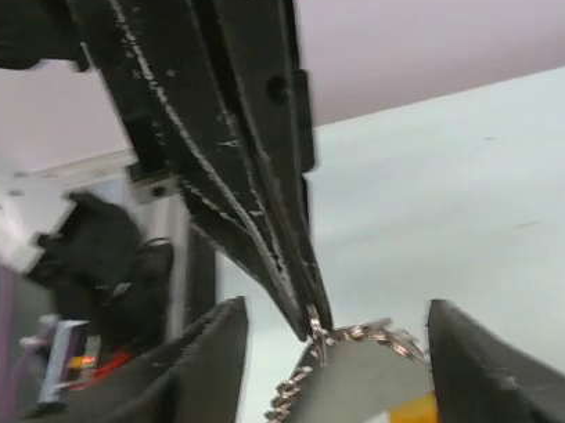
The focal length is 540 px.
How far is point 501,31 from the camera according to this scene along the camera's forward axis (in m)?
0.681

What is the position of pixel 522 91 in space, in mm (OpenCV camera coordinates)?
(297, -149, 652)

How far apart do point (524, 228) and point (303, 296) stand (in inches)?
15.67

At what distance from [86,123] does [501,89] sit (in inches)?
21.27

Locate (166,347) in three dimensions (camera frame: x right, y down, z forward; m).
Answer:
(-0.023, 0.027, 0.110)

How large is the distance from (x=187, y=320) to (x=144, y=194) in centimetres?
34.7

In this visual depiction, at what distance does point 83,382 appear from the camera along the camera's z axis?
0.509 meters

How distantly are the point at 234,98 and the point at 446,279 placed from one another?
364mm

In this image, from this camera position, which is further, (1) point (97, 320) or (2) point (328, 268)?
(2) point (328, 268)

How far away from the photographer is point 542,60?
0.710 meters

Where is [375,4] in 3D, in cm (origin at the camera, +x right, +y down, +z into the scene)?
(11.2, -24.7, 65.5)

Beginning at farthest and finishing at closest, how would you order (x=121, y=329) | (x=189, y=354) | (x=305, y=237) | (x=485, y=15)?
(x=485, y=15)
(x=121, y=329)
(x=305, y=237)
(x=189, y=354)

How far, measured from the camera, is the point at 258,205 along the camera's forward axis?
0.588ft

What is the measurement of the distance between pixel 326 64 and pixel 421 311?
0.368 metres

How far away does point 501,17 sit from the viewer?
669 millimetres

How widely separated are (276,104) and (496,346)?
111mm

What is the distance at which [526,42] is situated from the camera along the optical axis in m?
0.693

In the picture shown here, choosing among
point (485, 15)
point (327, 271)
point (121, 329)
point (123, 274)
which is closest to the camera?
point (123, 274)

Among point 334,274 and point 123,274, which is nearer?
point 123,274

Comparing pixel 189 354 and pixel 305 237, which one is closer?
pixel 189 354

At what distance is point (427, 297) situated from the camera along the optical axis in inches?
18.93

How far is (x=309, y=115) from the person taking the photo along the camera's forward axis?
0.758 feet

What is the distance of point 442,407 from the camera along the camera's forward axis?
123mm
